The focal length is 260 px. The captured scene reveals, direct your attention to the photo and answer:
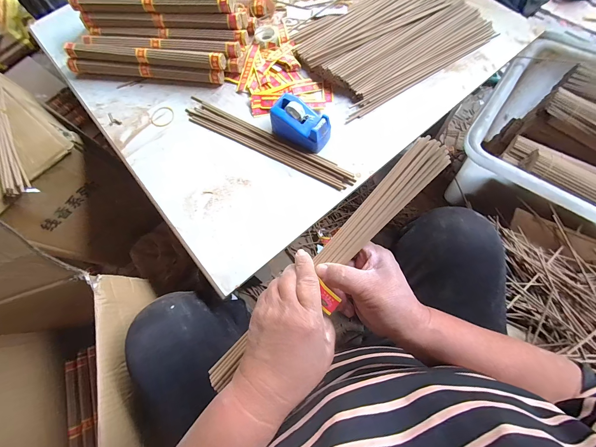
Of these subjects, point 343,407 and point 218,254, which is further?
point 218,254

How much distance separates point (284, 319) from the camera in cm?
22.0

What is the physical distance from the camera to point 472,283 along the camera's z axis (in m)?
0.378

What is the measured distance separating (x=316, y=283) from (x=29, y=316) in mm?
731

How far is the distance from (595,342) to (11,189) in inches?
43.79

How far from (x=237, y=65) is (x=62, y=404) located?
85.0 cm

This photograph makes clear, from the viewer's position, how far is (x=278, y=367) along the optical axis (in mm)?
211

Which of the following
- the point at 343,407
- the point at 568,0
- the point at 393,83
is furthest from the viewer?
the point at 568,0

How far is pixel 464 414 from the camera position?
178 millimetres

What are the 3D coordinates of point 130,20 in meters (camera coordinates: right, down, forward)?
(-0.326, -0.393, 0.513)

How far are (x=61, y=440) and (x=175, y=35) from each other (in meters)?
0.906

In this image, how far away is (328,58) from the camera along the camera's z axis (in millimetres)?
491

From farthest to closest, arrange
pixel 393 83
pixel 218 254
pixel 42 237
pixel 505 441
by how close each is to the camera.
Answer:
pixel 42 237, pixel 393 83, pixel 218 254, pixel 505 441

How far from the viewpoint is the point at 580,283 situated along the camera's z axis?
1.710ft

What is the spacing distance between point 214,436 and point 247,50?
0.614m

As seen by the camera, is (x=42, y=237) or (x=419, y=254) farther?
(x=42, y=237)

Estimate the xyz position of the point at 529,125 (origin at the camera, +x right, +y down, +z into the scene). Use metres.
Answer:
(0.600, -0.254, 0.687)

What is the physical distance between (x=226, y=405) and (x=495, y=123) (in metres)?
1.044

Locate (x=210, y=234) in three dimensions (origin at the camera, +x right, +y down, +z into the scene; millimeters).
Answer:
(-141, 17, 424)

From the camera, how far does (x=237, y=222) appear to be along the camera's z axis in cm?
42.9

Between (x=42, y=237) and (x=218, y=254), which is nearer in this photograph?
(x=218, y=254)

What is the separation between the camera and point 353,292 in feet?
0.772

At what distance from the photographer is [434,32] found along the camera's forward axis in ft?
1.707
